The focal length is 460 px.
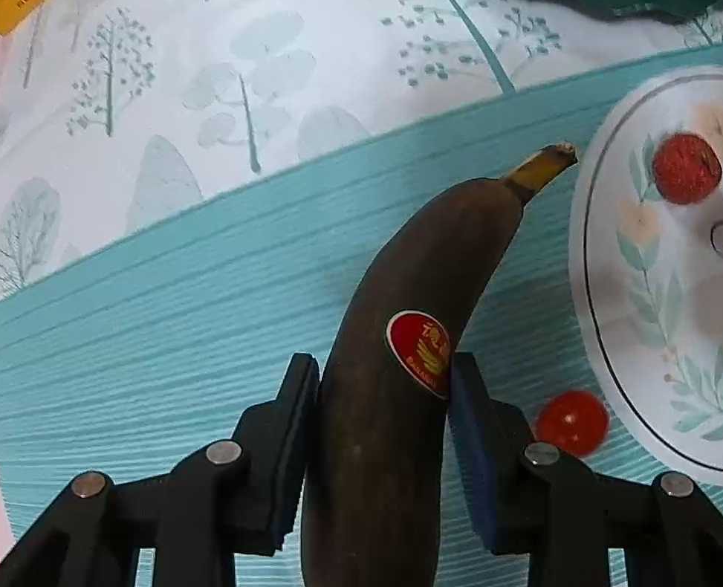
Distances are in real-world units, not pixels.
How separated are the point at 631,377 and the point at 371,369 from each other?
12.2 centimetres

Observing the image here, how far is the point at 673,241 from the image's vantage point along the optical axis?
16.2 cm

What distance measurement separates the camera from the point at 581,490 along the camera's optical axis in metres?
0.068

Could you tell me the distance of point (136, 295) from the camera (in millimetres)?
224

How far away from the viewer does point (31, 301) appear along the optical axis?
250 mm

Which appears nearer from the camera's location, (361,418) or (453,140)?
(361,418)

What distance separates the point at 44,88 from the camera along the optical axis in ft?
0.934

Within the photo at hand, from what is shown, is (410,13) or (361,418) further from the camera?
(410,13)

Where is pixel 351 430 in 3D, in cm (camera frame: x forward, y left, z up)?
(9.9, 0.2, -3.1)

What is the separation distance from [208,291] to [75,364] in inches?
4.23

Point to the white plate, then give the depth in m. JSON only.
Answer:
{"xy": [608, 284], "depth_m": 0.168}

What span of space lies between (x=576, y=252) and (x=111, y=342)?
9.35 inches

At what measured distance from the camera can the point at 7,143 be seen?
289mm

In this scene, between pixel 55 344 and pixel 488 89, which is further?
pixel 55 344

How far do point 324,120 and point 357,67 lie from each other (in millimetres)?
34

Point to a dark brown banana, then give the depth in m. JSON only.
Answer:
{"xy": [407, 343], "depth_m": 0.109}

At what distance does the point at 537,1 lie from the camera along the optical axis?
190mm

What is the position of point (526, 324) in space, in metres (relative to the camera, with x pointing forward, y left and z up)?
(0.175, -0.066, -0.013)

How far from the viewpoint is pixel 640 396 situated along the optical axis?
159 mm
